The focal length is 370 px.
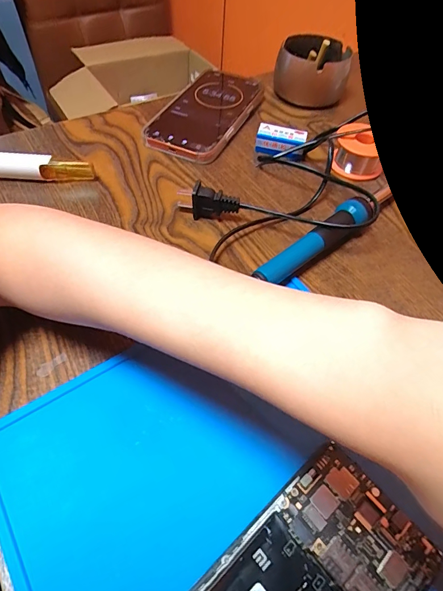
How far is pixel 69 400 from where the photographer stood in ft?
0.717

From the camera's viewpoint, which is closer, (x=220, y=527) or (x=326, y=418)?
(x=326, y=418)

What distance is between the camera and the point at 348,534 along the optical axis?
17.8cm

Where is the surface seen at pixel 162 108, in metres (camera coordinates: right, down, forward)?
(-0.064, -0.201, 0.397)

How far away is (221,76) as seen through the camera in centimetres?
43.6

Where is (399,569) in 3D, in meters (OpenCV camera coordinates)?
(0.083, 0.128, 0.172)

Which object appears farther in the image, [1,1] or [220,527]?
[1,1]

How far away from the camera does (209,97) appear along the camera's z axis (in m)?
0.423

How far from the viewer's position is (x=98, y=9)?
41.97 inches

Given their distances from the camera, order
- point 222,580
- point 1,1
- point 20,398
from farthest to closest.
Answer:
point 1,1
point 20,398
point 222,580

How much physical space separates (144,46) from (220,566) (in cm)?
107.9

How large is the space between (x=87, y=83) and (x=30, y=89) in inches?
23.98

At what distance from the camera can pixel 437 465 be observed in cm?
10.2

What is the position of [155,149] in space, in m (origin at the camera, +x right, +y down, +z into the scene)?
(-0.066, -0.146, 0.368)

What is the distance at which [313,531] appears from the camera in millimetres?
178

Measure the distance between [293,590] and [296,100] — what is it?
1.510 ft

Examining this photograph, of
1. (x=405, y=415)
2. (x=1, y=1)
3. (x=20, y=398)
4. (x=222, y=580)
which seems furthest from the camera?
(x=1, y=1)

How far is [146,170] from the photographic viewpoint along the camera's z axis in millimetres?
353

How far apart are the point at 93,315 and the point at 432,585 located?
7.97 inches

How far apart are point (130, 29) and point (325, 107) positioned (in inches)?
37.76

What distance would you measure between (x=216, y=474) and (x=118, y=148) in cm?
31.7

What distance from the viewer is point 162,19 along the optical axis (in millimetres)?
1117

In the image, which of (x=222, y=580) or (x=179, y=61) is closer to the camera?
(x=222, y=580)
